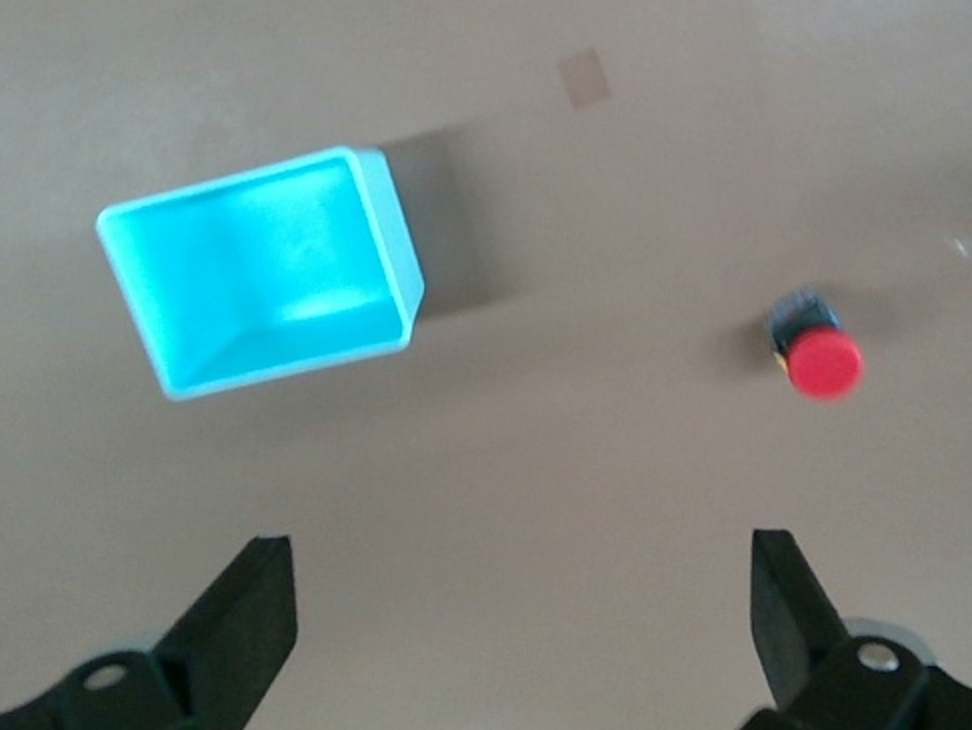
To center on the red button at <825, 361>, the arm must translate right.
Along the gripper's pointing direction, the red button at <825, 361> lies ahead of the fingertips by 24.0 centimeters.
